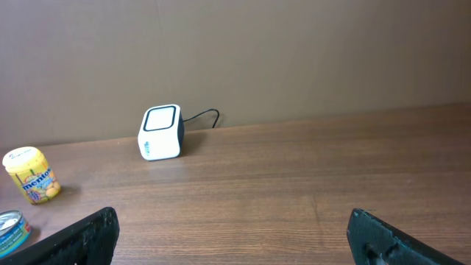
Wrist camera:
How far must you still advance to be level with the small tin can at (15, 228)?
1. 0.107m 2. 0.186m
2
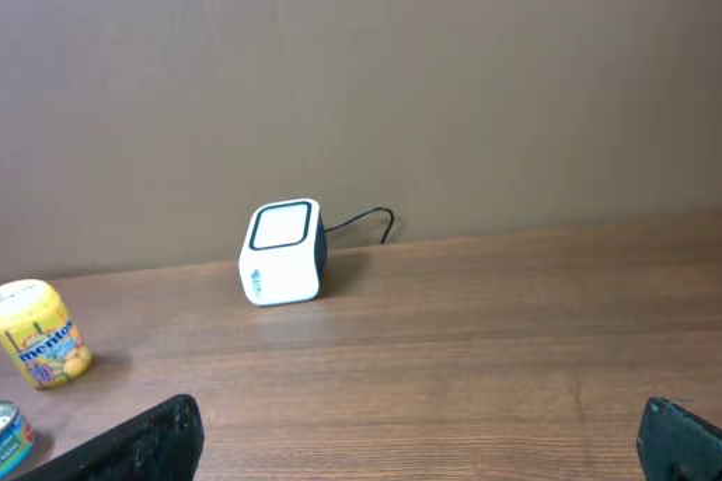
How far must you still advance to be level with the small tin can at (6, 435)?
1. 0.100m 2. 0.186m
2
